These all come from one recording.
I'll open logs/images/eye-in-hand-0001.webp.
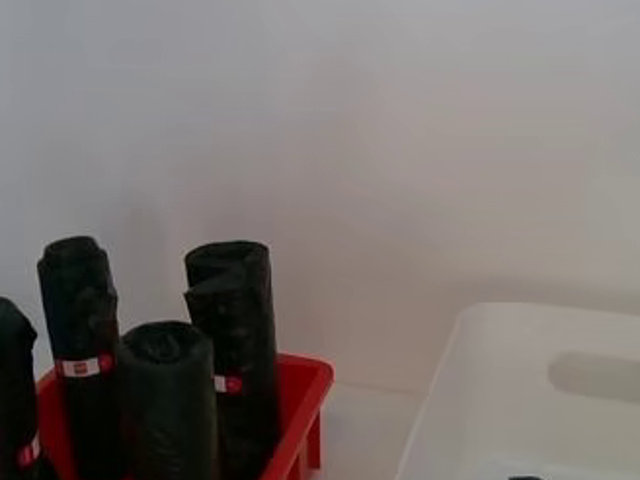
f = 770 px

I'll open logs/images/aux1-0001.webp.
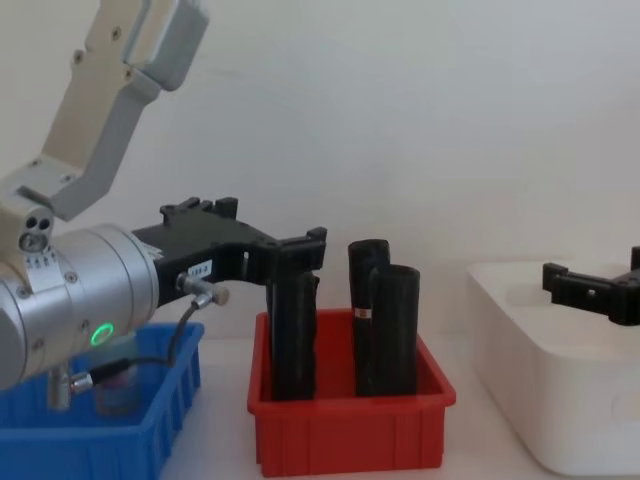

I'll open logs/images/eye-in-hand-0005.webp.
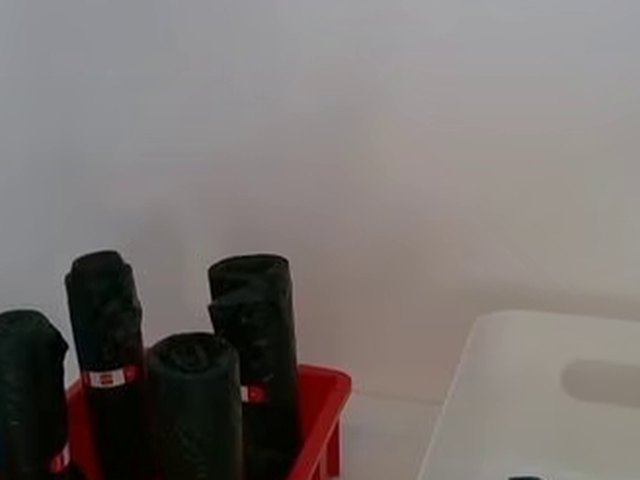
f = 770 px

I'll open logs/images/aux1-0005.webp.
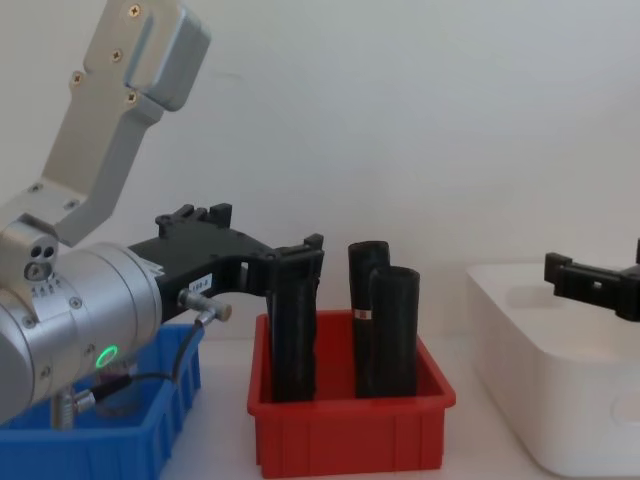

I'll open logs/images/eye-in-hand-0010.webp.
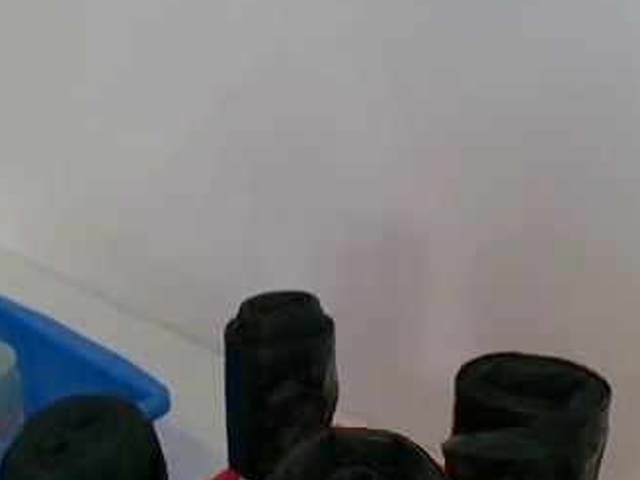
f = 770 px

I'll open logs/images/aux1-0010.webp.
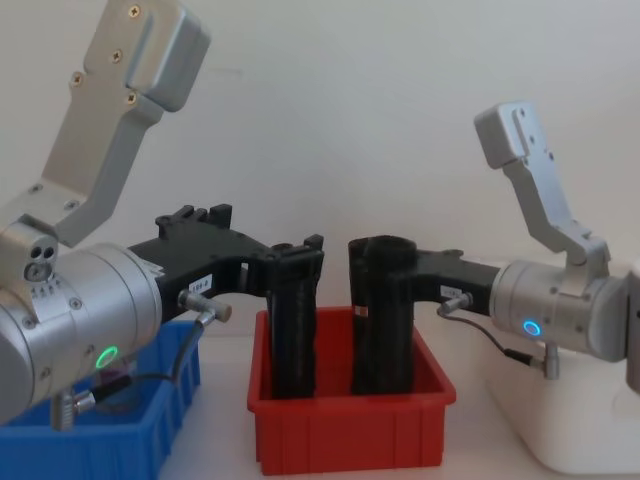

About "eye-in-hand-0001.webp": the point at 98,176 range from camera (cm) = 61.5
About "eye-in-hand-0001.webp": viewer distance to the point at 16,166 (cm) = 63.4
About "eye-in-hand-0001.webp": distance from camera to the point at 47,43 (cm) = 58.6
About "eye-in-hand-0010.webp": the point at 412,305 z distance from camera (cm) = 44.4
